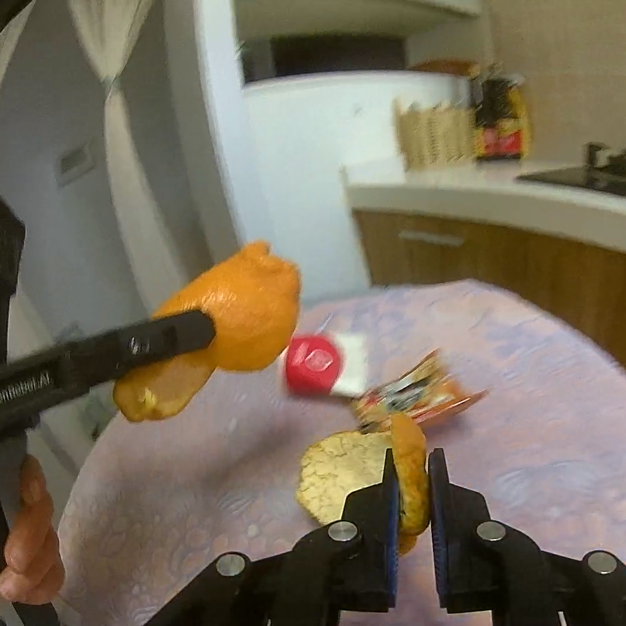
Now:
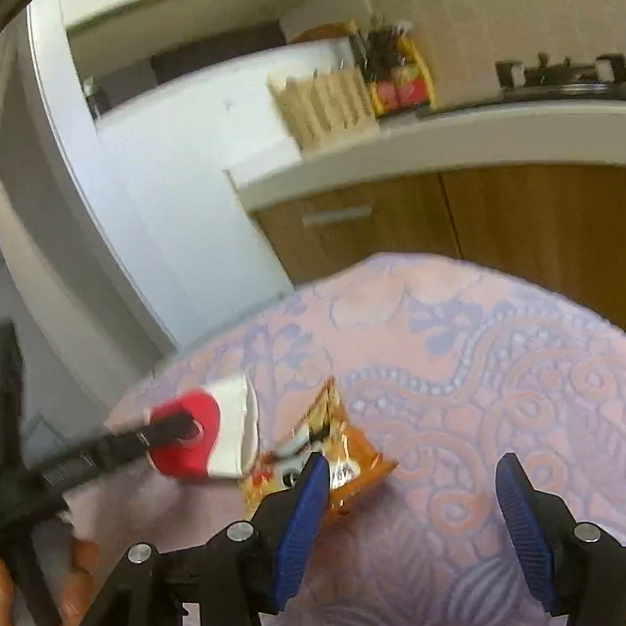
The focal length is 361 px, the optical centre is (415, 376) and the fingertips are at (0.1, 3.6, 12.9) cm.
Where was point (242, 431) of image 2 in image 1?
[363, 370]
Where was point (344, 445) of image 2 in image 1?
[444, 388]
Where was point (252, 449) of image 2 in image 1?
[365, 384]
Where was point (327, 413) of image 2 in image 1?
[429, 370]
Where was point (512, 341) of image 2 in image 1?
[552, 360]
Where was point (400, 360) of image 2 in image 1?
[476, 354]
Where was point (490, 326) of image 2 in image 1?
[540, 348]
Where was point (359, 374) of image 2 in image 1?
[447, 356]
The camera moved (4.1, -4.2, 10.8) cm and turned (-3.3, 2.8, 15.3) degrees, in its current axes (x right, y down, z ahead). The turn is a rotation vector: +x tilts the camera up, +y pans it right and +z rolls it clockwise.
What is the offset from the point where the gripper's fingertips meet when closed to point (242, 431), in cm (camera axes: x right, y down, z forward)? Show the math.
Same point in image 1: (363, 370)
Lens distortion: too large to triangulate
Depth ~ 19.5 cm
Right of the camera ~ -10.2 cm
Down from the camera ~ 3.3 cm
From the fingertips = (right, down, depth) - fingertips = (-10.2, 3.3, 19.5) - (0.1, 3.6, 12.9) = (-10.3, -0.3, 6.6) cm
Would closing now pinch that exact spot? no
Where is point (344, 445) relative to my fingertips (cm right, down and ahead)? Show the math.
Same point in image 1: (444, 388)
Lens distortion: small
Without the rotation = (444, 388) rotated by (3.3, -2.8, -15.3) degrees = (426, 362)
Disparity in y = 362 - 445 = -83 px
Pixels from centre = 362 - 376 = -14 px
Depth = (focal length * move down - pixels from centre * move ahead) / disparity = (361 * (-4.2) - (-14) * 10.8) / (-83) = (-1516.2 - (-151.2)) / (-83) = -1365 / (-83) = 16.4 cm
Right of the camera ~ -3.3 cm
Down from the camera ~ 3.3 cm
From the fingertips = (right, down, depth) - fingertips = (-3.3, 3.3, 16.4) - (0.1, 3.6, 12.9) = (-3.4, -0.3, 3.5) cm
Would closing now pinch that exact spot? no
